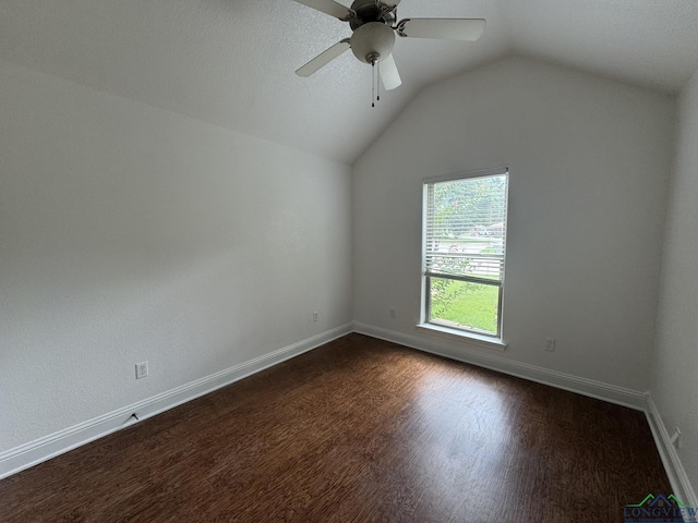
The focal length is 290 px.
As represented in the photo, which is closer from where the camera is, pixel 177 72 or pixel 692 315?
pixel 692 315

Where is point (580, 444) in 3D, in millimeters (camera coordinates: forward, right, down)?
(1901, 1516, 1195)

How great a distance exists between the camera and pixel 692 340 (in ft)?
5.08

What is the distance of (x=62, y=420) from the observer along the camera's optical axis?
187cm

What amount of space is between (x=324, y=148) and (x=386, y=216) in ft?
3.60

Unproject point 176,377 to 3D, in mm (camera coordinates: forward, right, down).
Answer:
(2391, -1422, 956)

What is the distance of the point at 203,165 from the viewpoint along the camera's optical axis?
96.7 inches

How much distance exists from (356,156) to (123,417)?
11.4 feet

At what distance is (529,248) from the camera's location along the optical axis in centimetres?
269

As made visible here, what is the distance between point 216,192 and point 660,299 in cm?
359

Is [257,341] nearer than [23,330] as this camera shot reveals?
No

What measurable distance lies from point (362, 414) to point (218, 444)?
102cm

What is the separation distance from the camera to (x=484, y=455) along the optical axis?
71.5 inches

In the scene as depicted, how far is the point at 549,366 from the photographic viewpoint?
2.65 meters

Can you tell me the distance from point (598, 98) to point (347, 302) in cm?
323

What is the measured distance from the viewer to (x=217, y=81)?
85.4 inches

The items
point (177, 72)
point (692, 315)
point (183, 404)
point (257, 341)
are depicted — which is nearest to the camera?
point (692, 315)

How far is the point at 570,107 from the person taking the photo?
2398mm

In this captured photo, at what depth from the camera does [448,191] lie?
319 cm

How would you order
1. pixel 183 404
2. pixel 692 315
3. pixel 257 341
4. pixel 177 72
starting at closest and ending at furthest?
pixel 692 315
pixel 177 72
pixel 183 404
pixel 257 341

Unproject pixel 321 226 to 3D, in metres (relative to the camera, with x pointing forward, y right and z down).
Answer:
(3.57, -0.34, -0.44)

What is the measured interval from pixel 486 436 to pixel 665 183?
2219 mm

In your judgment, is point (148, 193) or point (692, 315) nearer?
point (692, 315)
